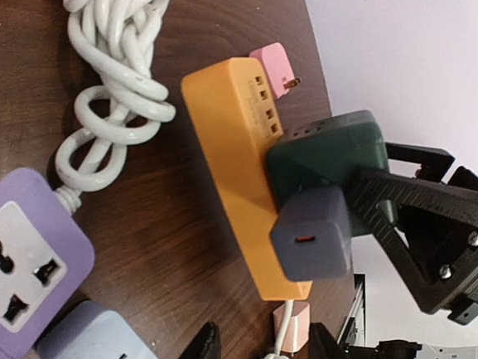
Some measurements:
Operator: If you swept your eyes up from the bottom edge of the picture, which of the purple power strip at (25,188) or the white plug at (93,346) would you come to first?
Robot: The white plug
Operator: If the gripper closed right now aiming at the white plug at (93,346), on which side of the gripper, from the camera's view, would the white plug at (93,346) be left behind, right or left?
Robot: Left
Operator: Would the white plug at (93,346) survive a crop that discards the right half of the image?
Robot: Yes
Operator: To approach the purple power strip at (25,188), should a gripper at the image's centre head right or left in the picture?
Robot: Left
